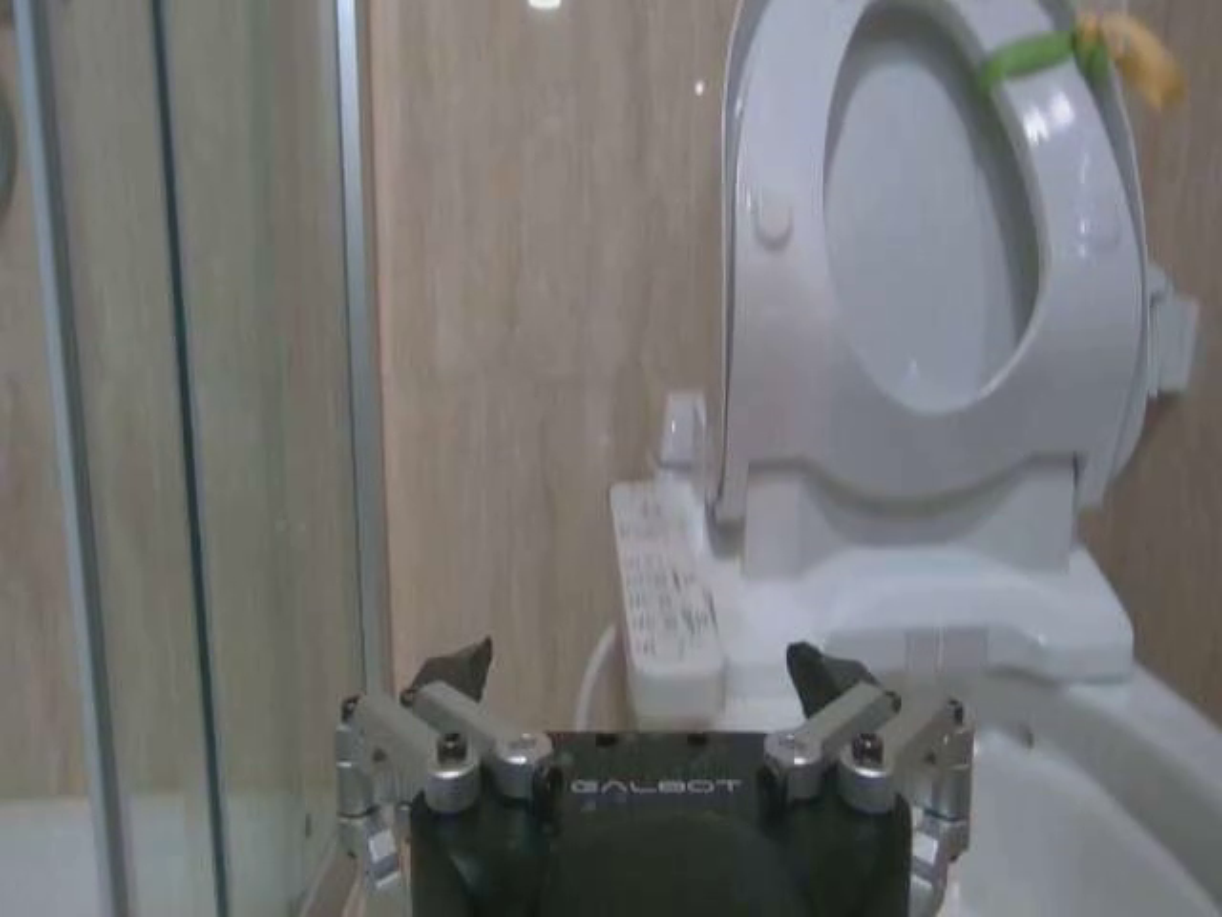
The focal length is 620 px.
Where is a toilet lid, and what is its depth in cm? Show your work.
Position in the image: (936, 247)
Edges: (728, 258), (1142, 258)
Apparent span = 1142 - 728 = 414 px
Physical span ~ 37.5 cm
Distance = focal length * physical span / apparent span = 620 * 37.5 / 414 = 56.2 cm
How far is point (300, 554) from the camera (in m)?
0.748
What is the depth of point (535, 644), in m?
0.901
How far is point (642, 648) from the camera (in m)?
0.428
